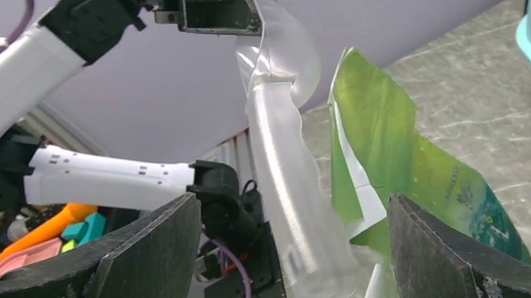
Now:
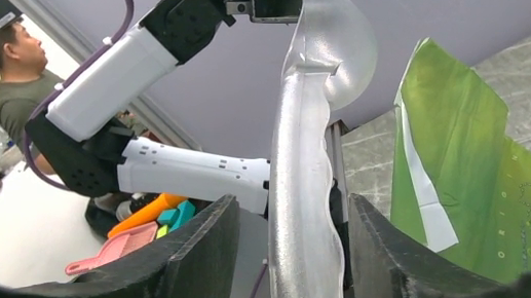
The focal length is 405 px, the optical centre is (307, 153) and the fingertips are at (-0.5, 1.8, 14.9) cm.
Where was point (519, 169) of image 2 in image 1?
[425, 158]
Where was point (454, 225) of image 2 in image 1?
[383, 203]
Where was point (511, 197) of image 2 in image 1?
[421, 181]
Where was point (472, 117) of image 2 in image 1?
[390, 114]
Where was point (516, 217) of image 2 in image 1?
[425, 197]
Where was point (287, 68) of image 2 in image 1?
[254, 79]
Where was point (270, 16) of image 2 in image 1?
[204, 27]
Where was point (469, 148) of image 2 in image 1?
[390, 140]
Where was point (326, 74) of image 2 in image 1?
[288, 83]
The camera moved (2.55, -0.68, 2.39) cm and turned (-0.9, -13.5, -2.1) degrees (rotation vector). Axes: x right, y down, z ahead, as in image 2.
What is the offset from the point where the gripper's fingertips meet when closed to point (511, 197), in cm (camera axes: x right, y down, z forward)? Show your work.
In image 1: (421, 181)
Lens distortion: small, but the parallax is too slight for a reliable depth
Estimated depth ≈ 25.7 cm
Right of the camera ≈ 13.1 cm
Down from the camera ≈ 2.9 cm
From the fingertips = (right, down, depth) - fingertips = (13.1, 2.9, 25.7) - (-0.5, 1.8, 14.9) = (13.6, 1.1, 10.8) cm
Between the fingers? no
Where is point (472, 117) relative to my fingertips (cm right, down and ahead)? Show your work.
In image 1: (390, 114)
Lens distortion: small
Corrected for the turn = (390, 114) rotated by (0.9, 13.5, 2.1) degrees = (498, 109)
Shift in x = 498 - 472 = 26 px
Pixels from centre = 498 - 307 = 191 px
Depth = (focal length × move right - pixels from centre × move ahead) / shift = (405 × 2.55 - 191 × 2.39) / 26 = (1032.75 - 456.49) / 26 = 576.26 / 26 = 22.2 cm
Right of the camera = (x - centre x) × depth / focal length = (472 - 307) × 22.2 / 405 = 9.0 cm
Down from the camera = (y - centre y) × depth / focal length = (117 - 153) × 22.2 / 405 = -2.0 cm
From the fingertips = (right, down, depth) - fingertips = (9.0, -2.0, 22.2) - (-0.5, 1.8, 14.9) = (9.5, -3.8, 7.3) cm
Between the fingers? no
